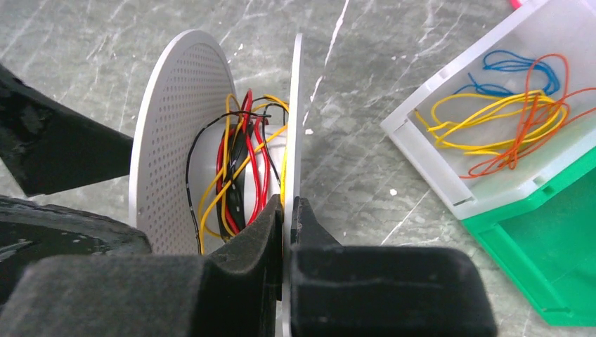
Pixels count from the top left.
The Euclidean distance from the gripper fingertips to the white perforated spool located at x=191, y=83 is 0.090 metres.
